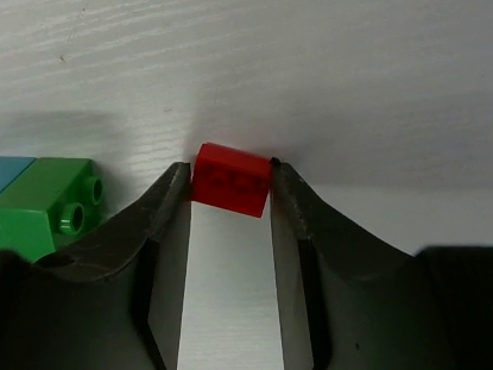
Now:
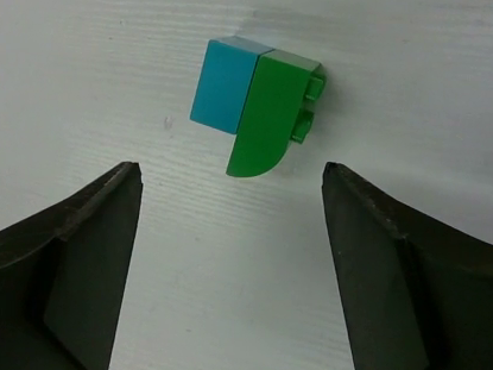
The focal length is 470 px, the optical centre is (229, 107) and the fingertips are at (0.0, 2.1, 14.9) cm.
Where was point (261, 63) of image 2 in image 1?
out of view
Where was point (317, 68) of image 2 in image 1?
[87, 166]
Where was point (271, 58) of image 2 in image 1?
out of view
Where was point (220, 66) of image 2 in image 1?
out of view
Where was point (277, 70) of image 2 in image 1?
[9, 219]
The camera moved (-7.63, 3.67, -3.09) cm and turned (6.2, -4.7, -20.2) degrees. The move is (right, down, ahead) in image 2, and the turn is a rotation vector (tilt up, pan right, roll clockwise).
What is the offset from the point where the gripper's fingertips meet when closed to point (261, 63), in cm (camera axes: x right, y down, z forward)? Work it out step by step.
In image 1: out of view, so can't triangulate
Depth by eye ≈ 16.4 cm
Right of the camera = (x − centre x) × depth / focal length = (261 − 229) × 16.4 / 470 = 1.1 cm
Down from the camera = (y − centre y) × depth / focal length = (63 − 107) × 16.4 / 470 = -1.5 cm
Offset = (right, down, depth) − fingertips = (1.1, -1.5, 16.4) − (0.0, 2.1, 14.9) = (1.1, -3.6, 1.5) cm
Would the fingertips close on that exact spot? no
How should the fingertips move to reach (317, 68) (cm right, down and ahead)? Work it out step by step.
In image 1: (87, 166)
Lens distortion: small
Without the rotation = (87, 166) rotated by (-6.2, 4.7, 20.2) degrees = (106, 170)
Parallax in x = 106 − 317 = -211 px
Pixels from centre = 106 − 229 = -123 px
Depth = (focal length × move right − pixels from centre × move ahead) / parallax = (470 × (-7.63) − (-123) × (-3.09)) / (-211) = (-3586.1 − 380.07) / (-211) = -3966.17 / (-211) = 18.8 cm
Right of the camera = (x − centre x) × depth / focal length = (317 − 229) × 18.8 / 470 = 3.5 cm
Down from the camera = (y − centre y) × depth / focal length = (68 − 107) × 18.8 / 470 = -1.6 cm
Offset = (right, down, depth) − fingertips = (3.5, -1.6, 18.8) − (0.0, 2.1, 14.9) = (3.5, -3.7, 3.9) cm
Would the fingertips close on that exact spot? no
